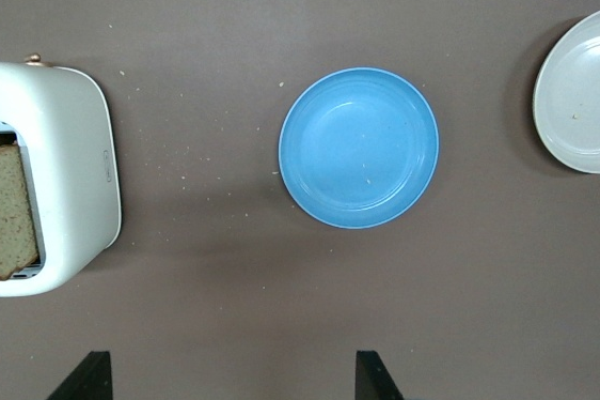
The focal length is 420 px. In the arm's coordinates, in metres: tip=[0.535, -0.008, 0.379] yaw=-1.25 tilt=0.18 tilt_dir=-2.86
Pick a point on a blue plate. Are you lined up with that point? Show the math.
Blue plate: at (359, 138)
Where the gripper would land: (255, 170)
Error right in the image ~ 0.132 m
Error up in the image ~ 0.040 m
Image right, in the arm's axes = (cos(yaw), sin(yaw)) = (cos(-1.25), sin(-1.25)) = (0.315, -0.949)
Image up, in the arm's axes = (-sin(yaw), cos(yaw)) = (0.949, 0.315)
Move = error right * image right + error up * image up = 0.132 * (0.315, -0.949) + 0.040 * (0.949, 0.315) = (0.080, -0.113) m
Goal = tip + move = (0.535, -0.008) + (0.080, -0.113) = (0.615, -0.121) m
Distance to move = sqrt(0.080**2 + (-0.113)**2) = 0.138 m
Lined up (within 0.02 m)? 0.138 >= 0.02, so no
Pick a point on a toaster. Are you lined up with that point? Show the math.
Toaster: at (43, 107)
Where the gripper would land: (255, 170)
Error right in the image ~ -0.184 m
Error up in the image ~ 0.092 m
Image right, in the arm's axes = (cos(yaw), sin(yaw)) = (cos(-1.25), sin(-1.25)) = (0.315, -0.949)
Image up, in the arm's axes = (-sin(yaw), cos(yaw)) = (0.949, 0.315)
Move = error right * image right + error up * image up = -0.184 * (0.315, -0.949) + 0.092 * (0.949, 0.315) = (0.029, 0.204) m
Goal = tip + move = (0.535, -0.008) + (0.029, 0.204) = (0.564, 0.196) m
Distance to move = sqrt(0.029**2 + 0.204**2) = 0.206 m
Lined up (within 0.02 m)? 0.206 >= 0.02, so no
